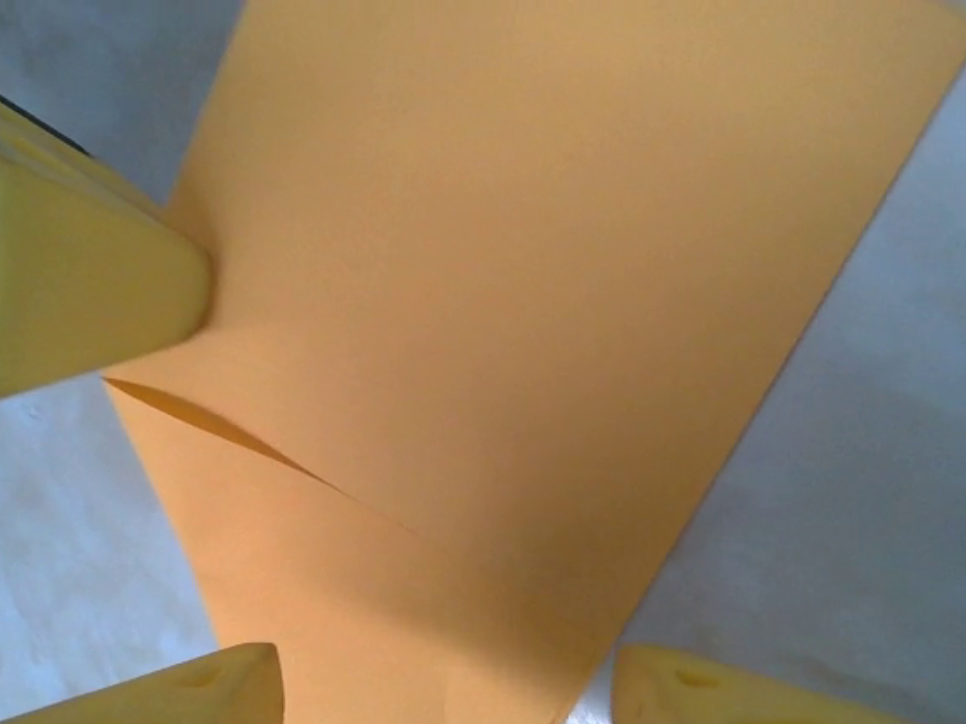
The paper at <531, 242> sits 2.7 in from the gripper's fingertips.
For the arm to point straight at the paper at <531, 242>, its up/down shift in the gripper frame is 2.0 in up.
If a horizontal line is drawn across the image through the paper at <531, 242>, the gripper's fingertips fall below it.
